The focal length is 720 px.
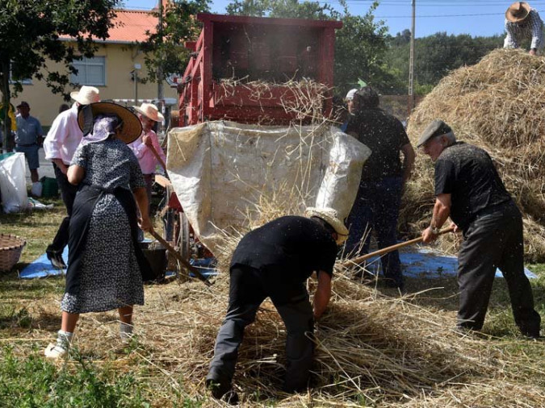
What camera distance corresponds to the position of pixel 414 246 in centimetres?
904

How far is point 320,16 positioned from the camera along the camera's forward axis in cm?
1853

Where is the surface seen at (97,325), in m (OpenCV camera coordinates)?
(-1.24, 0.86, 5.10)

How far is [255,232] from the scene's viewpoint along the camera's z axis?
4.09 metres

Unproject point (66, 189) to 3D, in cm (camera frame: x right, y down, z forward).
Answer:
(-202, -15, 707)

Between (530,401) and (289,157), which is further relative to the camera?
(289,157)

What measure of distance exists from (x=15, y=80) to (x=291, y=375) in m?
12.8

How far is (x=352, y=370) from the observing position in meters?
4.16

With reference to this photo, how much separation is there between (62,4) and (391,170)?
31.1 ft

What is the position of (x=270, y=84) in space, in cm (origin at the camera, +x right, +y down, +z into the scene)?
(-2, -116, 697)

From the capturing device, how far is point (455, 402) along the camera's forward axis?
154 inches

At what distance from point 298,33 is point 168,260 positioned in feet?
8.75

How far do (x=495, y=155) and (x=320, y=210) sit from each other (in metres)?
5.81

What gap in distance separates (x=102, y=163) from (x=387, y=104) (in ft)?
39.2

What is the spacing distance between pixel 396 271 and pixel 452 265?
1.60 metres

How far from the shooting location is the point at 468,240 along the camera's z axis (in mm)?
5277

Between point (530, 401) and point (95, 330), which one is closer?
point (530, 401)

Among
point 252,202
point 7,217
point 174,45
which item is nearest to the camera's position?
point 252,202

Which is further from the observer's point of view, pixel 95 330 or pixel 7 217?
pixel 7 217

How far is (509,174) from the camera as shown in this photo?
30.3ft

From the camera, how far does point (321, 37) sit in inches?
287

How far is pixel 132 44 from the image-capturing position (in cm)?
1931

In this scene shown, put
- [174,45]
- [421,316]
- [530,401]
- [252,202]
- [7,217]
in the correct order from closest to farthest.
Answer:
[530,401] < [421,316] < [252,202] < [7,217] < [174,45]
